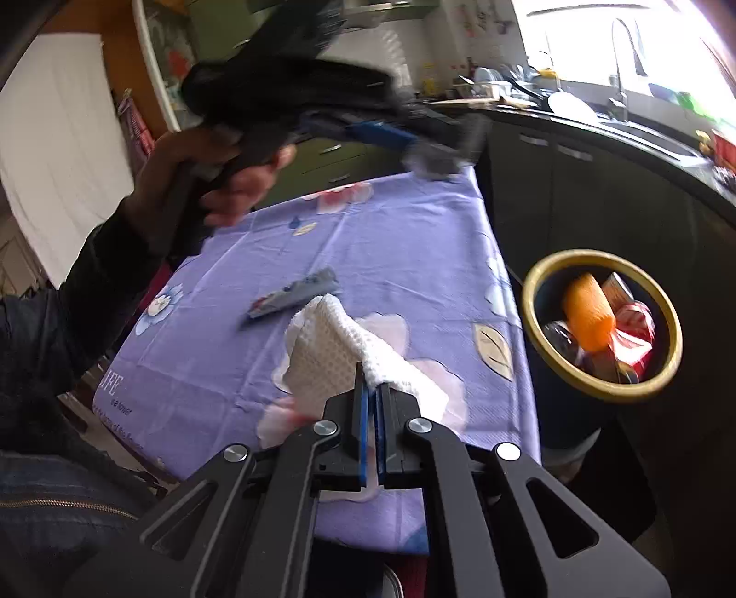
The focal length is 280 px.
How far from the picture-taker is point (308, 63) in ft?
0.333

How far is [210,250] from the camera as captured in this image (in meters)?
0.560

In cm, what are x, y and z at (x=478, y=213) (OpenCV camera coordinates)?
(15.5, -12.5, 35.9)

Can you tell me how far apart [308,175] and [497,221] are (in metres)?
1.249

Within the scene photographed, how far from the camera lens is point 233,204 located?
16.1 centimetres

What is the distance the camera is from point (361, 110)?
131 mm

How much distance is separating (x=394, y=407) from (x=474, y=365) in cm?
13.4

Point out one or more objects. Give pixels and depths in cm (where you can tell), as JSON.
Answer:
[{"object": "flat grey wrapper", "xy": [295, 295], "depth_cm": 30.1}, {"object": "white waffle-textured paper towel", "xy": [331, 350], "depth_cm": 14.1}, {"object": "bin", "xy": [534, 295], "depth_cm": 30.1}, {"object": "red wrapper", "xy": [637, 329]}]

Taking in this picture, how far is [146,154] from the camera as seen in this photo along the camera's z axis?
3.119 ft

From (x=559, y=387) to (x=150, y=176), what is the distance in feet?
1.386

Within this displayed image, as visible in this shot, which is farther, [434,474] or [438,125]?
[438,125]

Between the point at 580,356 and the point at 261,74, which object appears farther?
the point at 580,356

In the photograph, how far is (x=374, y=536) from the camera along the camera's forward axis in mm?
129

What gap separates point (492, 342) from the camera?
0.211 m

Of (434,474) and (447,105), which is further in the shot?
(447,105)

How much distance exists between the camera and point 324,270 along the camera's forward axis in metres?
0.301

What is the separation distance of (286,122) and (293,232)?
0.354 metres

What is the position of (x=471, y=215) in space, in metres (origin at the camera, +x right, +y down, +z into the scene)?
(0.144, -0.121, 0.360)
